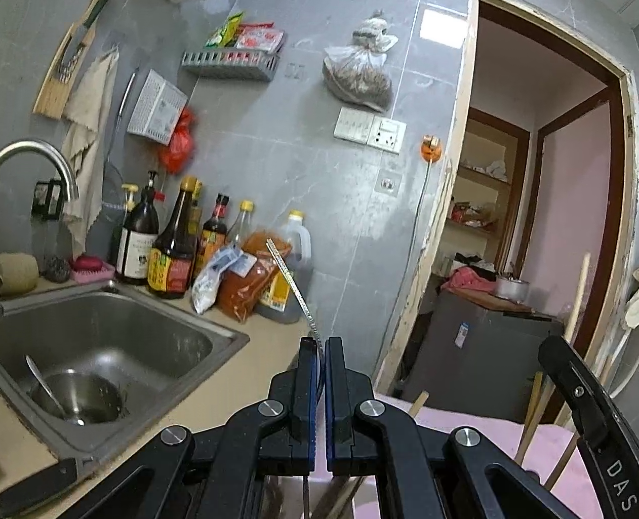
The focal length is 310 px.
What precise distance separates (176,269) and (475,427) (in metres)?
0.634

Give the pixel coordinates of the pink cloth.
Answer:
(583, 489)

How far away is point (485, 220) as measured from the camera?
1.931 meters

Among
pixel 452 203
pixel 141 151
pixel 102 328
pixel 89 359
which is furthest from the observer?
pixel 452 203

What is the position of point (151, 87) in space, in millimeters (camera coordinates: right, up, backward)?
(-396, 412, -577)

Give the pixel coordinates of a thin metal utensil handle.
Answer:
[292,285]

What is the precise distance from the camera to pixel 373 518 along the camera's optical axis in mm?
209

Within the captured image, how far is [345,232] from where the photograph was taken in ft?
2.487

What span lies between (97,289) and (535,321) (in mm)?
1473

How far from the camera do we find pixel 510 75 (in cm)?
159.7

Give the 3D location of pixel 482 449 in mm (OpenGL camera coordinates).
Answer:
(42, -48, -60)

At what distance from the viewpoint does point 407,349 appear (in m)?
1.733

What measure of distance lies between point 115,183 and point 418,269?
2.553ft

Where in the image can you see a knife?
[19,492]

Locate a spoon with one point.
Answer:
(48, 390)

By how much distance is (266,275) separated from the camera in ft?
2.157

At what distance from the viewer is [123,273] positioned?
600 mm

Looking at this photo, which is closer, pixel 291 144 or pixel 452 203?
pixel 291 144

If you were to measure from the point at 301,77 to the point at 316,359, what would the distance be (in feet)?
2.719

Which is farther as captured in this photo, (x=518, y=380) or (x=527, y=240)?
(x=527, y=240)

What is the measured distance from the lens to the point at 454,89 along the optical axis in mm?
698

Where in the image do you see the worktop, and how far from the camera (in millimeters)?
(234, 391), 372 millimeters

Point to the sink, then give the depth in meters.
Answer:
(214,330), 0.543 meters
